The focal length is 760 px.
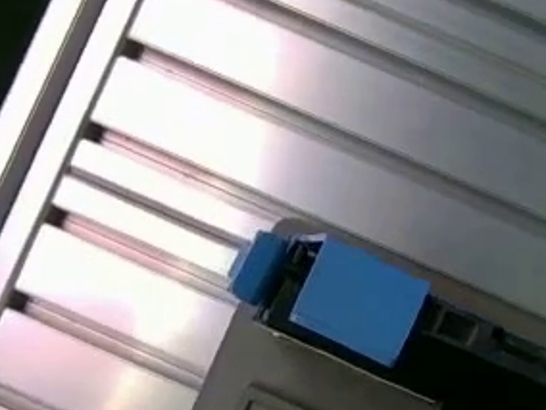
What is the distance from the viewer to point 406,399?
1.002 ft

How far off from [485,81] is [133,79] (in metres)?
0.153

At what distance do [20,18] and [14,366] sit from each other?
3.123 ft

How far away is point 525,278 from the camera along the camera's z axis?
1.035 ft

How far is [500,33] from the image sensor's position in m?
0.332

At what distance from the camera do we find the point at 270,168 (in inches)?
13.18

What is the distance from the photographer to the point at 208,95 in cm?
34.3

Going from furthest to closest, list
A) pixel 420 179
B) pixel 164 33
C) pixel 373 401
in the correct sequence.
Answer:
pixel 164 33, pixel 420 179, pixel 373 401

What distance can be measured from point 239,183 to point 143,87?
0.194 feet

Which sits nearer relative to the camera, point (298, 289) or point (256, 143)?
point (298, 289)

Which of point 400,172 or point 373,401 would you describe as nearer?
point 373,401

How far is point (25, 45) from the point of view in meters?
1.184

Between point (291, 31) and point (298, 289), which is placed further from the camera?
point (291, 31)

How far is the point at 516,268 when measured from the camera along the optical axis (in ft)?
1.039

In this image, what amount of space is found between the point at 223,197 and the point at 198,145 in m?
0.025

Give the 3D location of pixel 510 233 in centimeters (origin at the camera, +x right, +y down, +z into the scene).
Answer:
(10.2, 1.2, 31.9)

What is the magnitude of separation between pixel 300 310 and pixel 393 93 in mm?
186

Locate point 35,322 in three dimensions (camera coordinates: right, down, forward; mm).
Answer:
(-100, 51, 337)

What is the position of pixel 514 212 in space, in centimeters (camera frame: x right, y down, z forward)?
(10.4, 0.3, 32.1)

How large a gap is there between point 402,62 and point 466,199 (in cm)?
6.6

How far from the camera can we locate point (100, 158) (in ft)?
1.128

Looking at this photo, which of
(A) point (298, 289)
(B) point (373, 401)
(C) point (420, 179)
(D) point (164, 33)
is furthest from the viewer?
(D) point (164, 33)

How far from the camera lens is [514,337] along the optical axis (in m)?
0.168
